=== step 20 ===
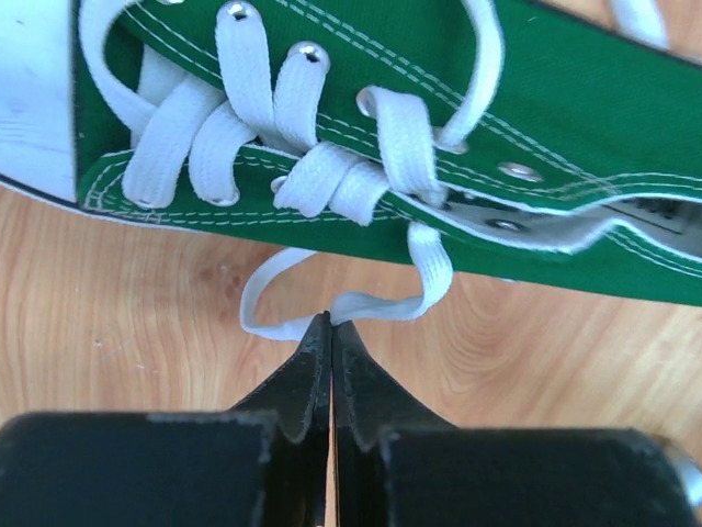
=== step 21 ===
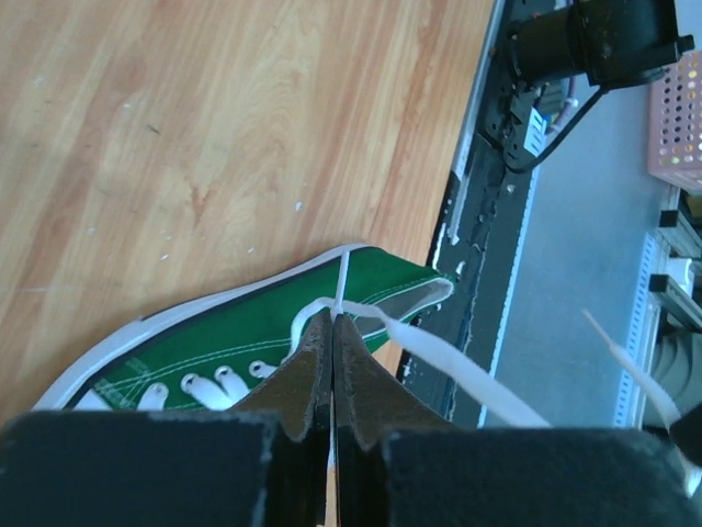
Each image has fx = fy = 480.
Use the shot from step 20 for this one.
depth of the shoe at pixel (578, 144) The depth is 11.1 cm.
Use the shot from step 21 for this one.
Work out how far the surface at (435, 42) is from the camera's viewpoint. Its depth is about 40.6 cm.
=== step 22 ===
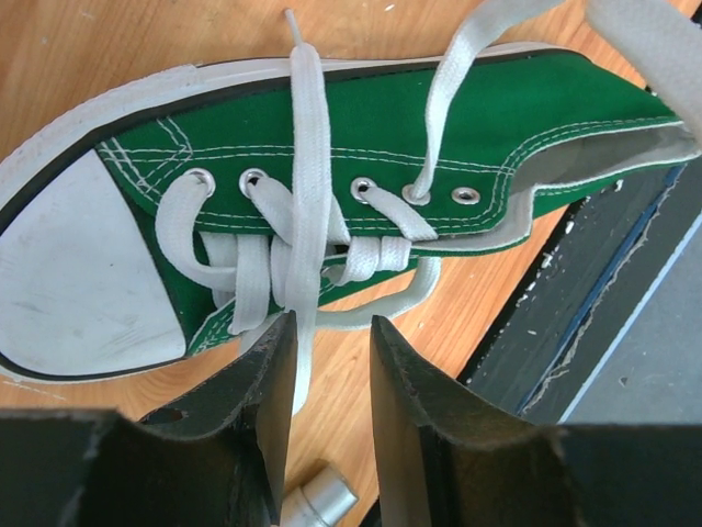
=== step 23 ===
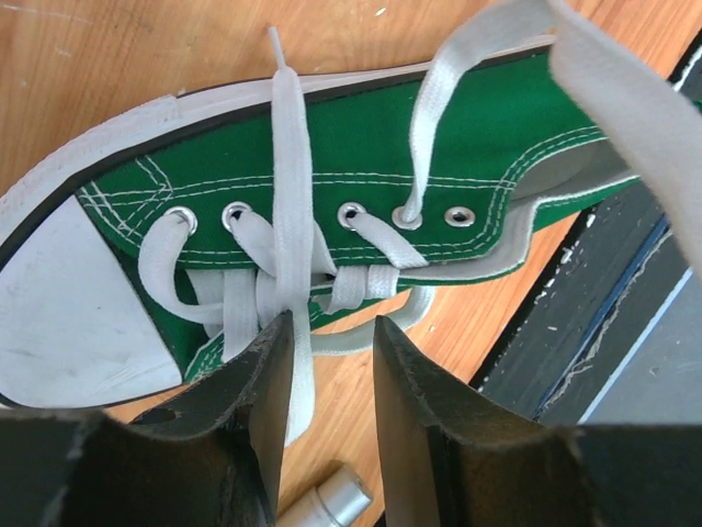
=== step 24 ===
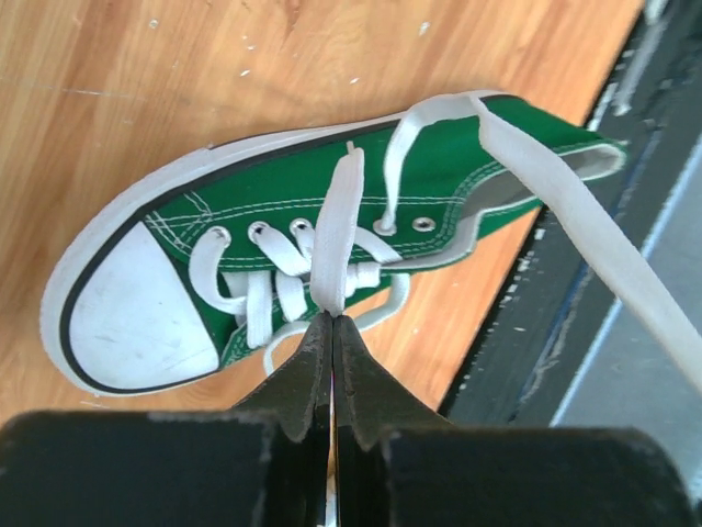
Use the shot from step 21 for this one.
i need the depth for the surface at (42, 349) Approximately 22.6 cm.
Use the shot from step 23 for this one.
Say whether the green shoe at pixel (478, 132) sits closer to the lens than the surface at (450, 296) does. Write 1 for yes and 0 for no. 1
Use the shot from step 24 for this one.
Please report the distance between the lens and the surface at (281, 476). Approximately 3.4 cm.
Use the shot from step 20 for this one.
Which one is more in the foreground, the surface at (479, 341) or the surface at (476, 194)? It's the surface at (476, 194).
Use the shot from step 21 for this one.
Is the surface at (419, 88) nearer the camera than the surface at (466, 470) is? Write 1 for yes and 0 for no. 0
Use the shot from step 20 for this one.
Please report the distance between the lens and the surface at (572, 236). Roughly 10.3 cm from the viewpoint.
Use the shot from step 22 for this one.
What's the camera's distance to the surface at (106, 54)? Around 14.6 cm.
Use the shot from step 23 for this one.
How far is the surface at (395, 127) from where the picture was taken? Somewhere near 15.5 cm.
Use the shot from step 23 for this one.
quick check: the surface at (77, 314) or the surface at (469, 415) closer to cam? The surface at (469, 415) sits closer.
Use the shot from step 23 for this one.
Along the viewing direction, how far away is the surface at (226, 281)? Close to 14.1 cm.
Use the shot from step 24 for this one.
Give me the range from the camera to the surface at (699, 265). Roughly 43.4 cm.
